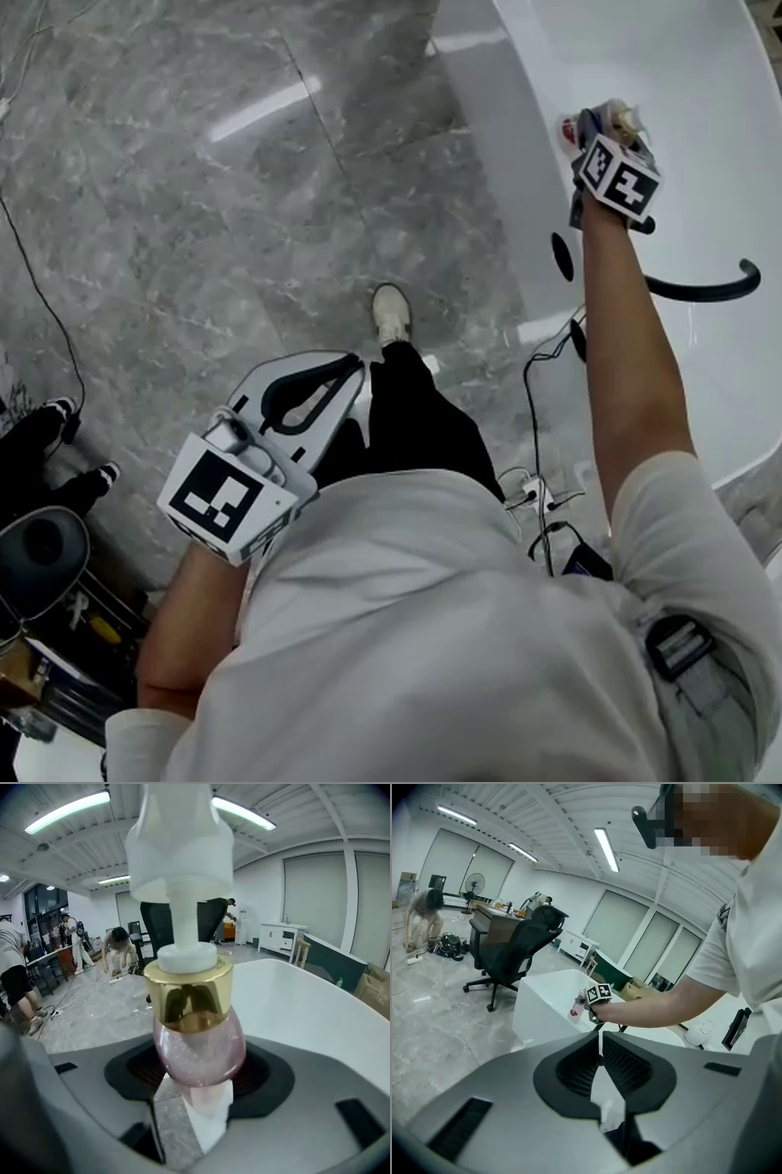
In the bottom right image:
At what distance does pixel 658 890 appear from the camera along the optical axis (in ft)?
6.277

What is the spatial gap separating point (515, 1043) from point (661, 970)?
357.3 cm

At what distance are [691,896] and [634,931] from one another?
5.769 feet

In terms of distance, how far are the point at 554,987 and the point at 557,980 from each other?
0.375 ft

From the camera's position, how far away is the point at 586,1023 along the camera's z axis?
2.108 feet

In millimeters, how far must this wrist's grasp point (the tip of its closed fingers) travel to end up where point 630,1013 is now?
282

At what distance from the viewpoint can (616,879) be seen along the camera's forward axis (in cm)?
272.7

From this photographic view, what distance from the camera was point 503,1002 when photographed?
3.619 ft

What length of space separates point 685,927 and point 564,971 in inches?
136.92

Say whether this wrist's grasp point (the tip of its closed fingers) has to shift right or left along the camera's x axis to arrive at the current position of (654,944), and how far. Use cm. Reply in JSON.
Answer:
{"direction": "right", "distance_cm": 190.1}

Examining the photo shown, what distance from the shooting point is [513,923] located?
4.454 feet

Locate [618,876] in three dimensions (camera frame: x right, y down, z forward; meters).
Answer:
(0.805, -2.950, 2.564)

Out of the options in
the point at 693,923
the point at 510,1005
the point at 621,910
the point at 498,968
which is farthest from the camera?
the point at 621,910

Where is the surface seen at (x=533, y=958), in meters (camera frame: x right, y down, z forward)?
(-1.181, -0.438, 2.427)

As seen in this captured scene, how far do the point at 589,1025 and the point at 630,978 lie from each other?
7.729 feet

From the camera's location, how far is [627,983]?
7.651 feet

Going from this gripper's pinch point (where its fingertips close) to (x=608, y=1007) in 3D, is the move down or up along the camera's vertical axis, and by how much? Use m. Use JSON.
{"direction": "down", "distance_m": 0.052}

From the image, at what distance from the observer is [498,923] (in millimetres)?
1185

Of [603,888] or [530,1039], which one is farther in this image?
[603,888]

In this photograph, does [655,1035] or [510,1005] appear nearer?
[655,1035]

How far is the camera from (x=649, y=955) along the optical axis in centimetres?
301.2

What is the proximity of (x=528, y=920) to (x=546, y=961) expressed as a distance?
200.5 cm

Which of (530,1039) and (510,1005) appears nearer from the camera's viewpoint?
(530,1039)

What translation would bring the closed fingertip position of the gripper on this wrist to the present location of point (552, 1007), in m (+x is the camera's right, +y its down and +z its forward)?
(-0.220, 0.110, 0.535)

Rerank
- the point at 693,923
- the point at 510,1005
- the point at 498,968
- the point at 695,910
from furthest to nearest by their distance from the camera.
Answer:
the point at 693,923 > the point at 695,910 > the point at 510,1005 > the point at 498,968

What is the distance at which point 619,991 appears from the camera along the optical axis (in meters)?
2.797

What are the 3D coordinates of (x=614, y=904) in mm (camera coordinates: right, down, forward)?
(821, -2326, 3144)
